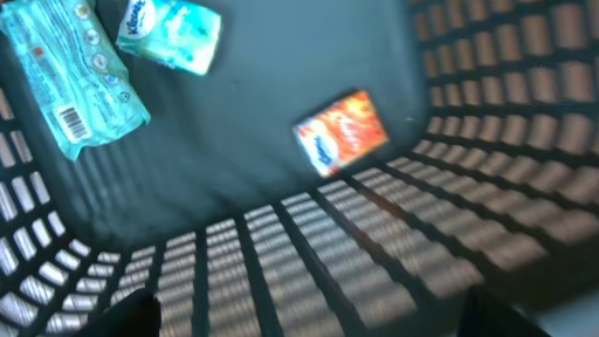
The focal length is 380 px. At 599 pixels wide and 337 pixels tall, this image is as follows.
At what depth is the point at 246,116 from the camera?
0.357 meters

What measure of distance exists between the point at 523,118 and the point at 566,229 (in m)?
0.113

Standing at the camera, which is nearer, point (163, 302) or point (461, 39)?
point (163, 302)

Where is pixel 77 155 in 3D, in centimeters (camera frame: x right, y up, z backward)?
(-18.6, 1.1, -31.6)

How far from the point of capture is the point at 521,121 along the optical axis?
282 millimetres

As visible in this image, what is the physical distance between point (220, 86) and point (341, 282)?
21.9cm

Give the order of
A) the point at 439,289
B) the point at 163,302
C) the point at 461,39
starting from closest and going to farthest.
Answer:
the point at 439,289 < the point at 163,302 < the point at 461,39

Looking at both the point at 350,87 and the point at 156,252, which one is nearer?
the point at 156,252

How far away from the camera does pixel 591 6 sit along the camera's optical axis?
0.217 meters

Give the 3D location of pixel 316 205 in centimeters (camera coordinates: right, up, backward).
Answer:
(1.4, -3.2, -32.4)

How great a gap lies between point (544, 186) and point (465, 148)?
0.300 feet

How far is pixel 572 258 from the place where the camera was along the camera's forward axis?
0.173 m

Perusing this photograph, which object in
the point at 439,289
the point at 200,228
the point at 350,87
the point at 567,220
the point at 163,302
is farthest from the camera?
the point at 350,87

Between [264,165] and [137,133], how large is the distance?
0.388 ft

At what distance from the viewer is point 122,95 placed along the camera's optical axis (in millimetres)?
309

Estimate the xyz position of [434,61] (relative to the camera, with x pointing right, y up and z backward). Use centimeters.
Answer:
(12.5, 9.9, -35.5)

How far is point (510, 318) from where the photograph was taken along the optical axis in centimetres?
7.4

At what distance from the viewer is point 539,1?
0.799 feet

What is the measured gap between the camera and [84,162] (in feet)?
1.087

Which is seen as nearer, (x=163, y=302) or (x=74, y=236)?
(x=163, y=302)

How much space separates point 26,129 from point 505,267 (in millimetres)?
355

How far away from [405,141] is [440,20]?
4.58 inches

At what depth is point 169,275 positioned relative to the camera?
0.899 feet
